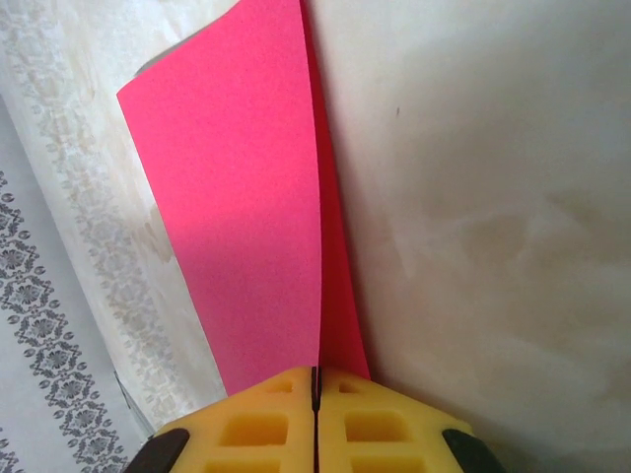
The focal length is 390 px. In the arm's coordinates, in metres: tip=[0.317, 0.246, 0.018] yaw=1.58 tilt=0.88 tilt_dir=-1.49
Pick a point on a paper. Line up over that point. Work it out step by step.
Paper: pixel (224, 130)
Spot straight below the gripper: (341, 370)
Offset right in the picture: about -0.042 m
Offset up in the picture: about 0.053 m
Picture right, in the arm's axes = (cos(yaw), sin(yaw)) = (cos(1.58), sin(1.58)) = (-0.009, 1.000)
Picture up, in the arm's axes = (-sin(yaw), cos(yaw)) = (-1.000, -0.009)
Move = offset right * picture right + offset up * picture up = -0.042 * (-0.009, 1.000) + 0.053 * (-1.000, -0.009) = (-0.053, -0.042) m
Goal = tip + move = (0.317, 0.246) + (-0.053, -0.042) = (0.264, 0.204) m
Distance to move = sqrt((-0.053)^2 + (-0.042)^2) = 0.068 m
Lined up to begin with (within 0.02 m)? 0.068 >= 0.02, so no
